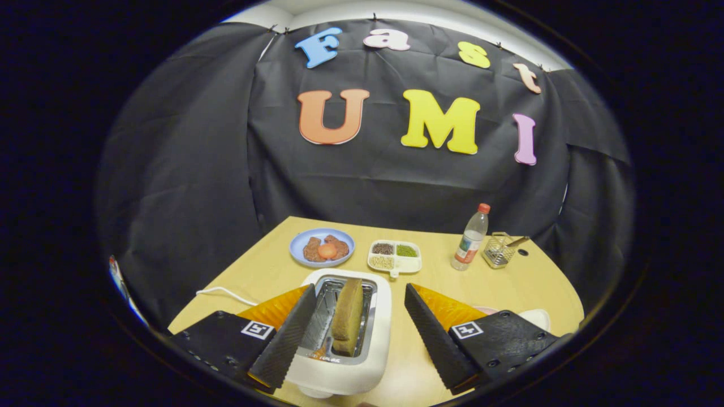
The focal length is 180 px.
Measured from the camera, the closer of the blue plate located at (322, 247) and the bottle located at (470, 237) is the bottle.
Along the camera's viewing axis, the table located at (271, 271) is 16.3 inches out.
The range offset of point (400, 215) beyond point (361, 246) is 9.0 inches.
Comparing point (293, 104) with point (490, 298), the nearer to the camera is point (490, 298).
